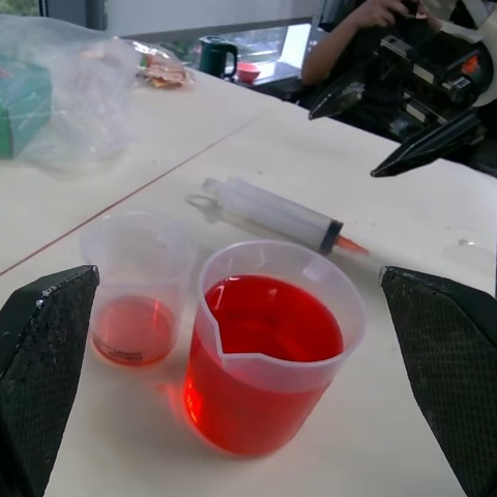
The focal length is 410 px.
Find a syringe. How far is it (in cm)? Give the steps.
Location: (275, 211)
Endpoints: (203, 183), (368, 253)
Size in pixels = √((368 - 203)² + (253 - 183)²) = 179 px
Physical size ≈ 19.4 cm
Distance from the camera = focal length · physical size / size in pixels = 410 · 19.4 / 179 = 44.4 cm
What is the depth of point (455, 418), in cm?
7.1
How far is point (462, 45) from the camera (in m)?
0.25
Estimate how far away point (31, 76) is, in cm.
47.4
